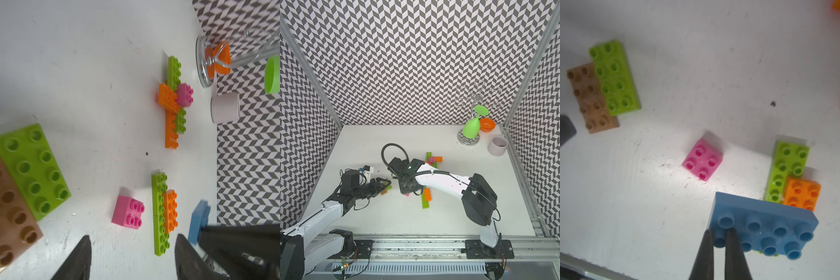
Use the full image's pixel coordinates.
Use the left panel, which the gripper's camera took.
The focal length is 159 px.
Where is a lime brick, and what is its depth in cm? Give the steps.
Position in the image: (31, 167)
Opposite edges: (13, 130), (57, 206)
Apparent size = √((57 − 13)² + (206 − 130)²) = 88 px
Physical size ≈ 6.4 cm
Depth = focal length × physical size / apparent size = 159 × 6.4 / 88 = 11.6 cm
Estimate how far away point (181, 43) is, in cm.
40.2
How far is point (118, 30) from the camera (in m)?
0.21
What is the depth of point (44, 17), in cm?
13.8
